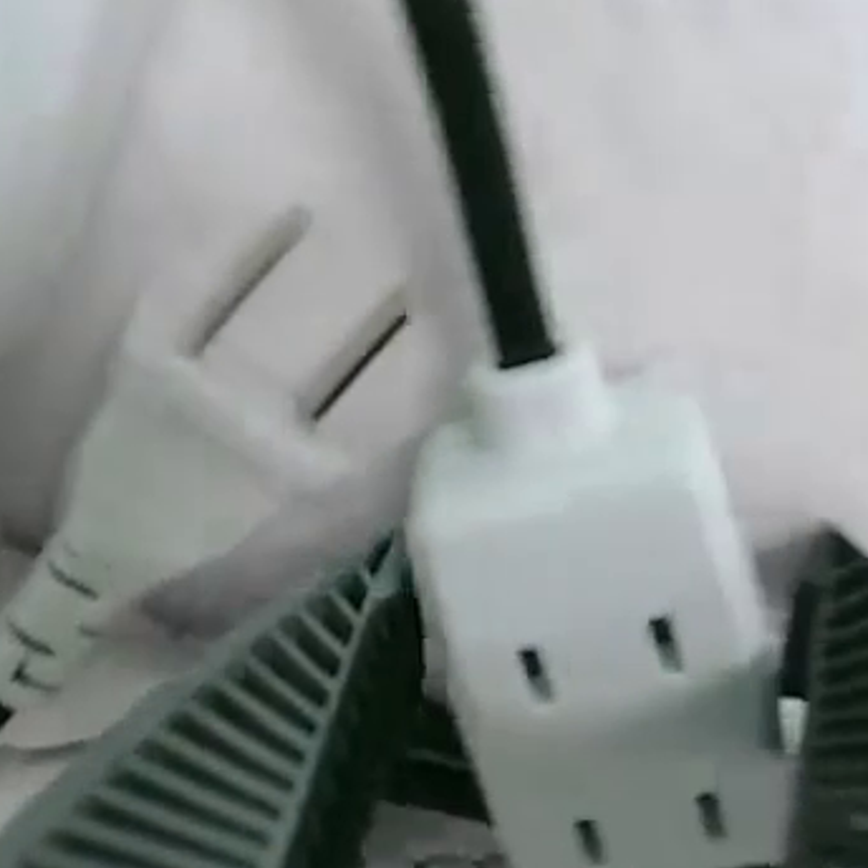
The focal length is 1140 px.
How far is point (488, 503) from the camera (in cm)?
10.3
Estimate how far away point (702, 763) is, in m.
0.11
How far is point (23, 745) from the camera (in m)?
0.12
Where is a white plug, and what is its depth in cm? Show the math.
Location: (591, 596)
Edges: (447, 666), (753, 579)
Apparent size = sqrt((753 - 447)**2 + (666 - 579)**2) = 318 px
Real size ~ 3.0 cm
Depth = focal length * real size / apparent size = 1140 * 3.0 / 318 = 10.8 cm
